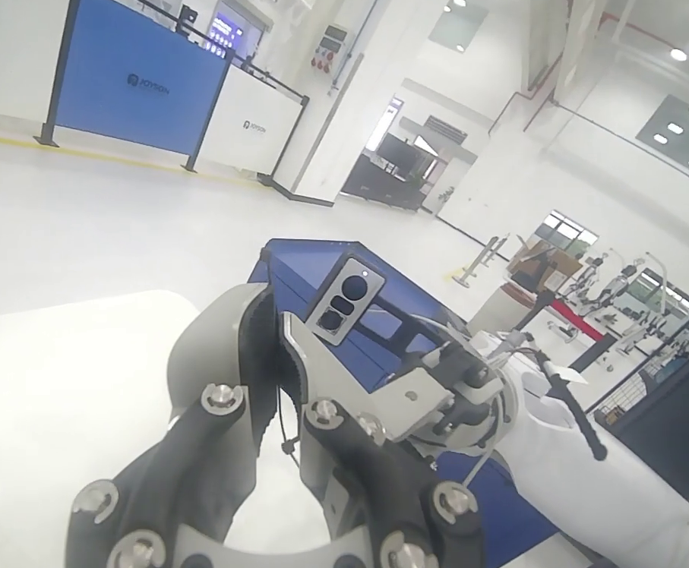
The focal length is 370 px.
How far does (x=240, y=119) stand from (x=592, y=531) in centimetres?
422.7

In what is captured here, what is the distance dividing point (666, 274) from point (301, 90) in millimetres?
5933

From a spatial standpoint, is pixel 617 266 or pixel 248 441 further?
pixel 617 266

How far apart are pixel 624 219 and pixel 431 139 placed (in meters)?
3.239

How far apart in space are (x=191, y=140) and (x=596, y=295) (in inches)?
253.34

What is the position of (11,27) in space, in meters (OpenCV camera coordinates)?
(-1.998, -1.599, 1.913)

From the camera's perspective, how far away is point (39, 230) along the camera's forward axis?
1571 millimetres

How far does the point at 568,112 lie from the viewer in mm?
6439

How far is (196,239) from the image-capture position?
7.903ft

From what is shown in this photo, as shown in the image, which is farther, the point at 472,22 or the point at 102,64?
the point at 472,22

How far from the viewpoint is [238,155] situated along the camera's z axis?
4.102 m

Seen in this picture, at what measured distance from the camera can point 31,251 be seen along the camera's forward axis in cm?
142.4

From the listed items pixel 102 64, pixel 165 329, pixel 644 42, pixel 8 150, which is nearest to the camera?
pixel 165 329

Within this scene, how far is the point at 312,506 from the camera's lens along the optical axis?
42.4cm

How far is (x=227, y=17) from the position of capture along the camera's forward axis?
4869 millimetres

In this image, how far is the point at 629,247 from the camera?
6.255 metres

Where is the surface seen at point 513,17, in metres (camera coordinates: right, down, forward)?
(2.537, -4.000, 6.078)
